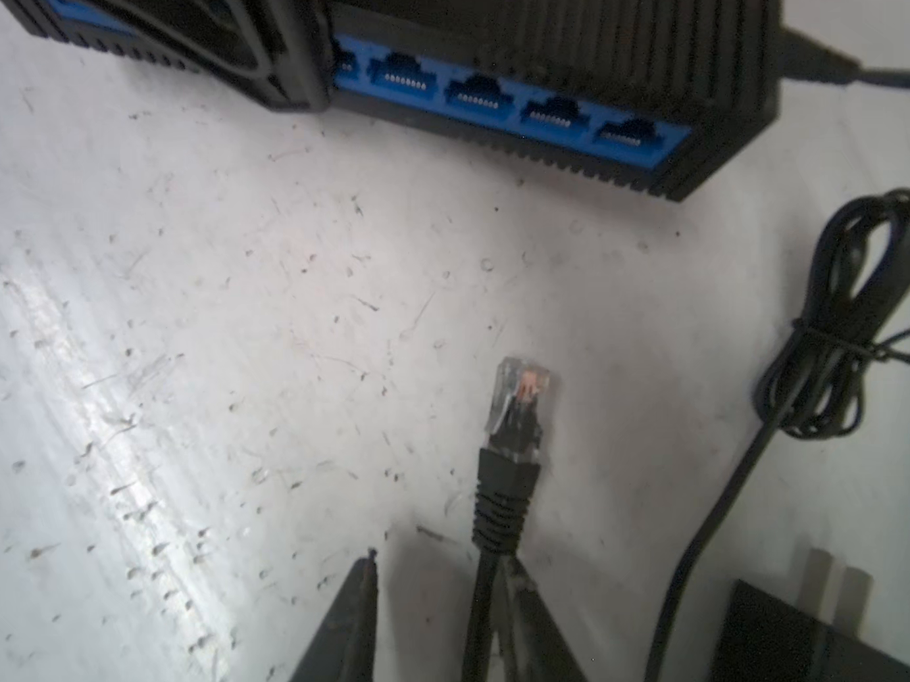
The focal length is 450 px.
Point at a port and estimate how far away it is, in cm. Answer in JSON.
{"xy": [399, 74], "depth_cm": 8.4}
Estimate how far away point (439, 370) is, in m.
0.116
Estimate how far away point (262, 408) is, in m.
0.107
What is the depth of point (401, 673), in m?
0.107
